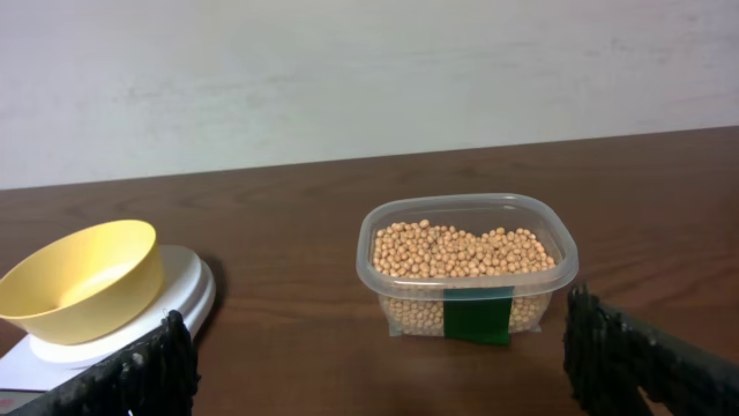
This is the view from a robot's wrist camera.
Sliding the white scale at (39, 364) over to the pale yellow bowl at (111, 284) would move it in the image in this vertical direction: up.
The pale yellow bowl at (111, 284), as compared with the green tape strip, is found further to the left in the image.
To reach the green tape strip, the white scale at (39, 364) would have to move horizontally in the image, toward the right.
